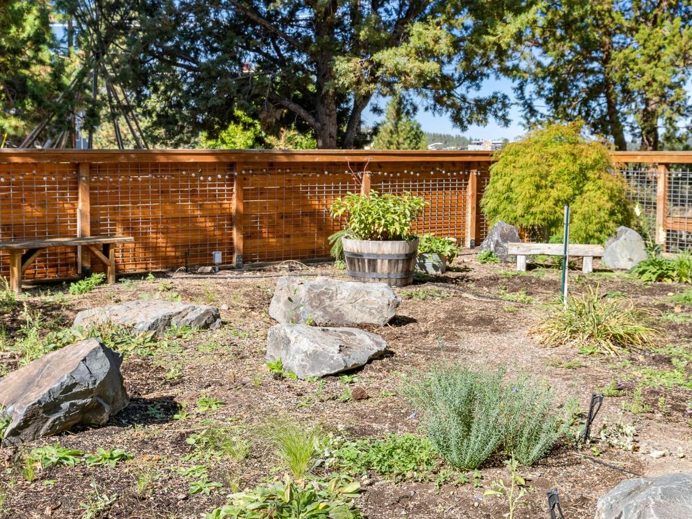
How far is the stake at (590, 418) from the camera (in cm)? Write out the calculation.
Endpoints: (598, 393), (584, 441)
Actual size ≈ 19.6 cm
Apparent size = sqrt((598 - 584)^2 + (441 - 393)^2) = 50 px
Focal length ≈ 790 px
Distance from the camera = focal length * actual size / apparent size = 790 * 19.6 / 50 = 309.7 cm
